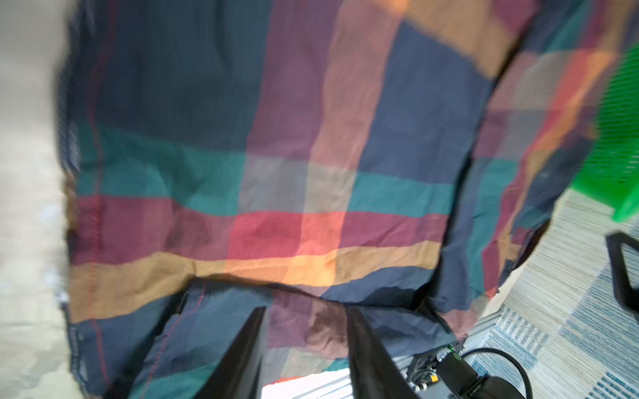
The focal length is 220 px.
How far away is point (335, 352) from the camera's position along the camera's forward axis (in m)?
0.22

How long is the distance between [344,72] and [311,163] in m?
0.06

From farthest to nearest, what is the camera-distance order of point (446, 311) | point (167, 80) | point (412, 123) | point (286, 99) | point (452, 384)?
point (452, 384), point (446, 311), point (412, 123), point (286, 99), point (167, 80)

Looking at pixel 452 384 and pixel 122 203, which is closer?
pixel 122 203

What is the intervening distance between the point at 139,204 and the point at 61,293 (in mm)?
74

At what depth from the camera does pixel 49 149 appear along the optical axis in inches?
4.16

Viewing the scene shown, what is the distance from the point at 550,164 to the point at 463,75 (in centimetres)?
22.1

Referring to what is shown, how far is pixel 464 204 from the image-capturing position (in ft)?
0.90

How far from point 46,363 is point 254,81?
0.21 meters

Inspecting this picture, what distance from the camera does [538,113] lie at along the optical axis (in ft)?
0.78

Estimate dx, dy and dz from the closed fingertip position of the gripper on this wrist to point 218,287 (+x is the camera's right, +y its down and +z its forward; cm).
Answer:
(-6.1, 1.1, 6.3)

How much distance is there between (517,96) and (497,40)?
2.51 inches

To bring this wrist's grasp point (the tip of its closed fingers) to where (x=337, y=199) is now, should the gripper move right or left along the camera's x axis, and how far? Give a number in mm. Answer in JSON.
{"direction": "right", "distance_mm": 26}

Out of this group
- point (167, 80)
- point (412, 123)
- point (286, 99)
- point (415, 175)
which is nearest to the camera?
point (167, 80)

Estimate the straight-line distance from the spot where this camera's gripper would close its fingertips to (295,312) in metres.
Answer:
0.12

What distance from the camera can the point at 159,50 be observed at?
0.322 feet

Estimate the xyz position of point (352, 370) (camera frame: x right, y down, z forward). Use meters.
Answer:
(0.017, 0.062, 0.084)

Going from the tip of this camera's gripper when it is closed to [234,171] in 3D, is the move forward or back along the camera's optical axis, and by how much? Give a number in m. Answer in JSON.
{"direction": "forward", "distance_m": 0.035}

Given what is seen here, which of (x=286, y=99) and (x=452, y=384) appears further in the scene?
(x=452, y=384)

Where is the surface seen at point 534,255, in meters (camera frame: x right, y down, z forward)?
(0.610, 0.157, 0.598)

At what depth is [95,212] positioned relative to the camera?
0.362 feet

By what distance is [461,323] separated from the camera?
0.30 metres

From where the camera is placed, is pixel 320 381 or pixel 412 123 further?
pixel 320 381

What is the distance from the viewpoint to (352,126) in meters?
0.17

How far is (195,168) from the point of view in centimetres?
11.8

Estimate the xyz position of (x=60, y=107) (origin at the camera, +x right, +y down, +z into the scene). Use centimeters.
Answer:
(-11.3, -3.7, 10.2)

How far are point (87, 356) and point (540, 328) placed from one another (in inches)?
35.22
